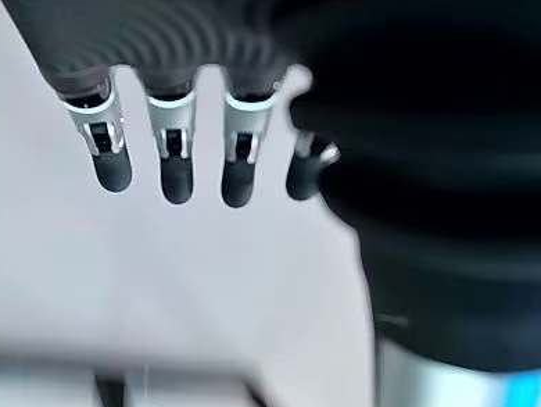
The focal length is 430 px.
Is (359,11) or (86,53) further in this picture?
(86,53)

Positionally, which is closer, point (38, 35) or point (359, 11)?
point (359, 11)

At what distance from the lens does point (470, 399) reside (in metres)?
0.07

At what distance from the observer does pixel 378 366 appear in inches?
3.06

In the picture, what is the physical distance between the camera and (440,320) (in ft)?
0.20

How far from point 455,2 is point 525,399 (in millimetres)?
57

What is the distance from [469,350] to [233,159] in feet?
0.38

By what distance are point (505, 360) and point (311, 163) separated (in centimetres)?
8.7

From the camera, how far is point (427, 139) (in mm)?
49

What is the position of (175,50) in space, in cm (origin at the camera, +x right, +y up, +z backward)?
(-1.4, 2.2, -6.9)

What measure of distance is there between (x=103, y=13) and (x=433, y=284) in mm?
58

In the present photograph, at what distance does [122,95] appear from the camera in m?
0.40

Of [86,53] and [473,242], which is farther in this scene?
[86,53]

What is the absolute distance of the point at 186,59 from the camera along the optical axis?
7.0cm

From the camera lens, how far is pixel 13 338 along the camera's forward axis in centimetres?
39.9

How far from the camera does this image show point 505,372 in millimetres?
64

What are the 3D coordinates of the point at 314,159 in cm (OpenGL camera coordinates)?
(1.3, 1.3, -13.7)

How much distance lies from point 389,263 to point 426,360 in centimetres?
1.9

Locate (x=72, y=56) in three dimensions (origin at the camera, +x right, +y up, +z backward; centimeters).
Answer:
(-3.3, 2.4, -7.6)

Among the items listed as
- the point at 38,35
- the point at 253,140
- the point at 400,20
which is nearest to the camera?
the point at 400,20

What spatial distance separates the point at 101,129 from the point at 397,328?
11.4cm

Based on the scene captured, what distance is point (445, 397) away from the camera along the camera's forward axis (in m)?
0.07

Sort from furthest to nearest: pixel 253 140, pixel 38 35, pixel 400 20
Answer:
1. pixel 253 140
2. pixel 38 35
3. pixel 400 20
